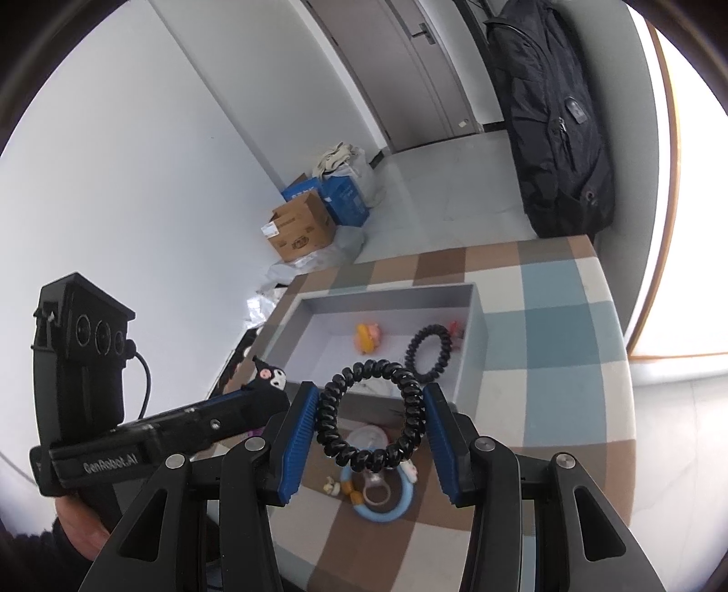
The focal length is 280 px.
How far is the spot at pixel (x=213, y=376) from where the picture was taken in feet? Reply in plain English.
The range from the camera to the spot at pixel (x=213, y=376) is 3 ft.
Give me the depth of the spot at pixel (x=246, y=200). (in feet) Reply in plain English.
The spot at pixel (x=246, y=200) appears at a camera distance of 4 ft.
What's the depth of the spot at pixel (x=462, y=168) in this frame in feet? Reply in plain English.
The camera is separated from the spot at pixel (x=462, y=168) by 5 ft.
